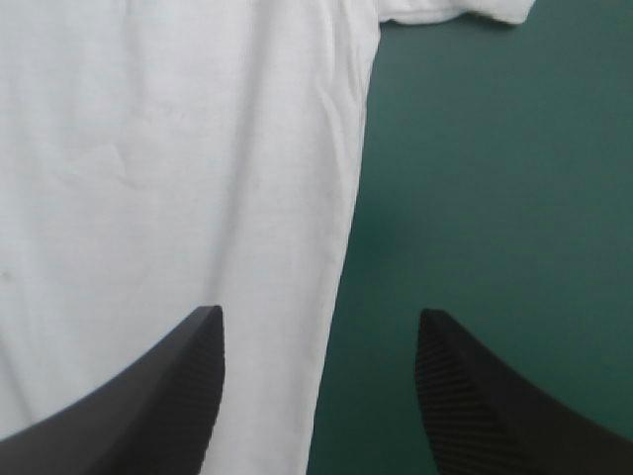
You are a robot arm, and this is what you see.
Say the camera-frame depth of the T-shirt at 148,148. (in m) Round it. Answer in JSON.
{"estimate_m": 0.22}
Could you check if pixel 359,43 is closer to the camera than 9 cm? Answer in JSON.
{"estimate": false}
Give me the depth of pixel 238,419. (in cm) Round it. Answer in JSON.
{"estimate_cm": 22}
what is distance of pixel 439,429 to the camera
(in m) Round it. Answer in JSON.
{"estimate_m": 0.10}
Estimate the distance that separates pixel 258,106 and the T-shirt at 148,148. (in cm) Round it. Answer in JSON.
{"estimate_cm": 5}
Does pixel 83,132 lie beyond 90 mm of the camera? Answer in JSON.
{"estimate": true}
